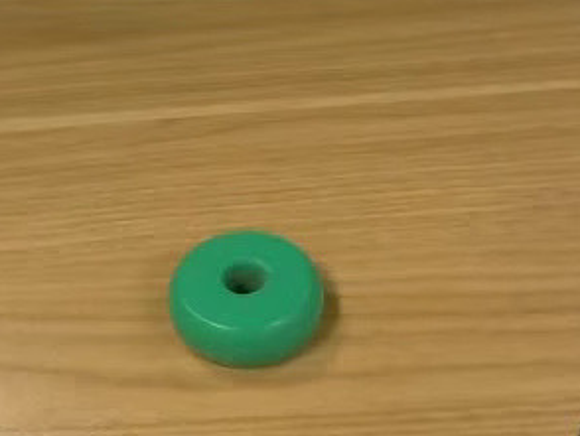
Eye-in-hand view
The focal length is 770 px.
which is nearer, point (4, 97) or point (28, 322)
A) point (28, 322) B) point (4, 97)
A)
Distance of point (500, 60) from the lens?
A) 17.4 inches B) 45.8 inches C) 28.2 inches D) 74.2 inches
A)
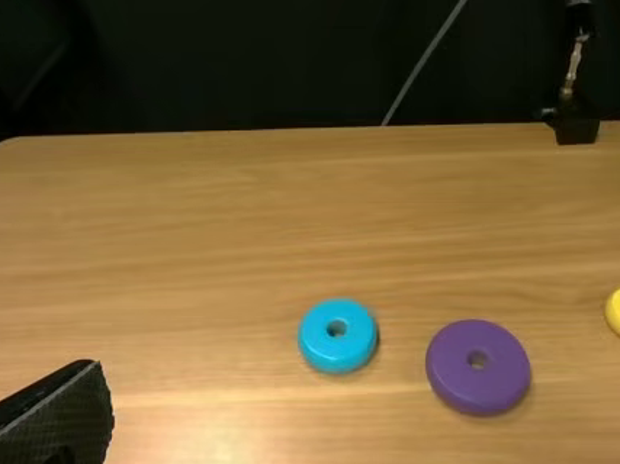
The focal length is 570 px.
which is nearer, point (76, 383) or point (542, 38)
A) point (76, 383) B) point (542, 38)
A)
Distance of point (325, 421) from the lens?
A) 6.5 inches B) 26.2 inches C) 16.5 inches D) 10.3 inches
C)
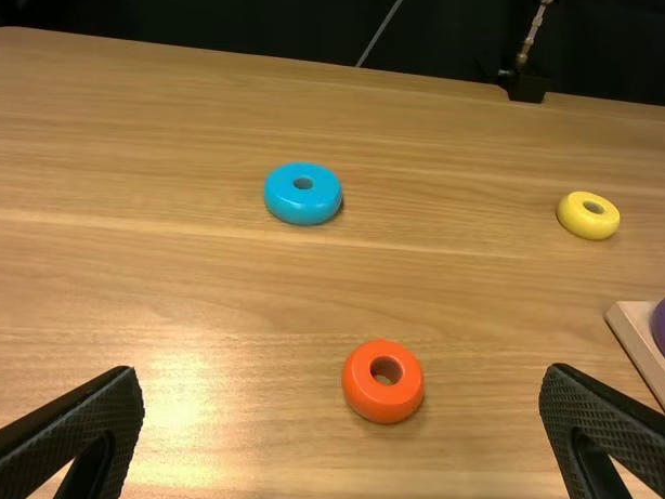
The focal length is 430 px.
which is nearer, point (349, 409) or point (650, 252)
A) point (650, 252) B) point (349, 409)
B)
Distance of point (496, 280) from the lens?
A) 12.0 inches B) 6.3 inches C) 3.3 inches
A)
